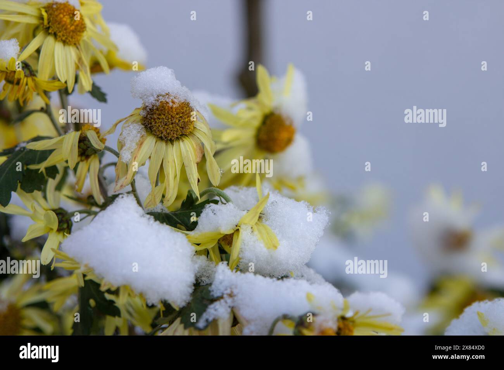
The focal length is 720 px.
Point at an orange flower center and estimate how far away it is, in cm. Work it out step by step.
Position in the image: (169, 118)
Edge pixels: (142, 117), (195, 119)
Size in pixels = √((195 - 142)² + (119 - 117)²) = 53 px
True size ≈ 2.0 cm
Distance from the camera = focal length · true size / size in pixels = 720 · 2.0 / 53 = 27.2 cm
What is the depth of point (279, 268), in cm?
26.6
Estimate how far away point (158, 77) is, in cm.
27.8
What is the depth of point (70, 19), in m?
0.315
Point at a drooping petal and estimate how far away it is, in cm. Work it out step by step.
Position in the image: (95, 179)
Edge pixels: (93, 131), (99, 204)
Size in pixels = √((99 - 93)² + (204 - 131)²) = 73 px
True size ≈ 2.9 cm
Distance from the camera = focal length · true size / size in pixels = 720 · 2.9 / 73 = 28.6 cm
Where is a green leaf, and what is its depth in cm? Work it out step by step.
Position in the image: (184, 213)
Edge pixels: (159, 221), (218, 200)
Size in pixels = √((218 - 159)² + (221 - 200)²) = 63 px
True size ≈ 2.3 cm
Distance from the camera = focal length · true size / size in pixels = 720 · 2.3 / 63 = 26.3 cm
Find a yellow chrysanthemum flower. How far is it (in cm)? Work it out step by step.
Position in the image: (165, 140)
Edge pixels: (162, 67), (167, 206)
Size in pixels = √((167 - 162)² + (206 - 67)²) = 139 px
True size ≈ 5.3 cm
Distance from the camera = focal length · true size / size in pixels = 720 · 5.3 / 139 = 27.5 cm
